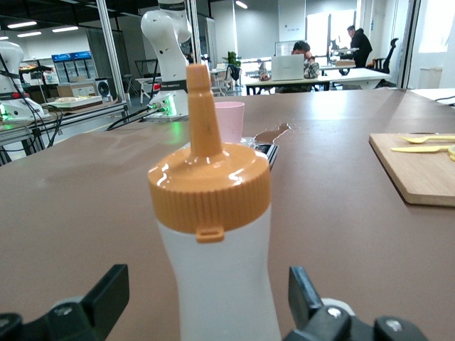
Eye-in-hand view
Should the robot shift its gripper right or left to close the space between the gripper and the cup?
Right.
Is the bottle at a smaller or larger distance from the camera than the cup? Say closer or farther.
Closer.
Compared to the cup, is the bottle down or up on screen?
Down.
